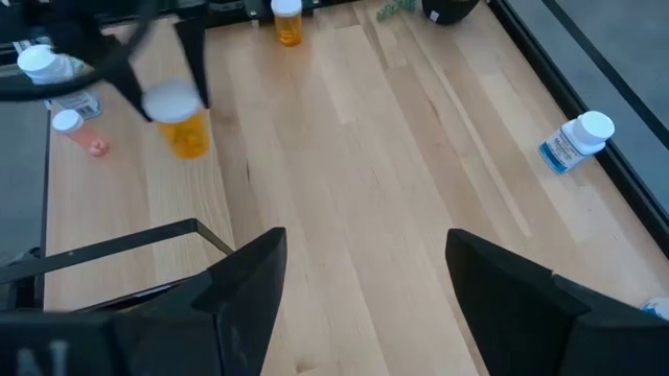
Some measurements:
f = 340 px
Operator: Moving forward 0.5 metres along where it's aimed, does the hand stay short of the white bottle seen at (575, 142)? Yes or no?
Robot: No
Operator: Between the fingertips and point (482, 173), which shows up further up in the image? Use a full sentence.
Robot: In the image, point (482, 173) appears further up.
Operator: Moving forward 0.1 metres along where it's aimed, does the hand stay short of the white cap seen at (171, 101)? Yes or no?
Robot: Yes
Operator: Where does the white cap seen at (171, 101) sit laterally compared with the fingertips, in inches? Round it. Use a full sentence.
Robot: The lateral offset of the white cap seen at (171, 101) from the gripper fingertips is 6 inches to the left.
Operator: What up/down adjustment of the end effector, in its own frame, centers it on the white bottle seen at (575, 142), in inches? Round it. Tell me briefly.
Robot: You'd move 2 inches down.
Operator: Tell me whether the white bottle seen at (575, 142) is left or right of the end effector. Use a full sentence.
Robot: To reach the white bottle seen at (575, 142), the hand has to go right.
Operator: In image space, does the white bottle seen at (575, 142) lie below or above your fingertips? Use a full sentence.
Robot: In the image, the white bottle seen at (575, 142) is above the fingertips.
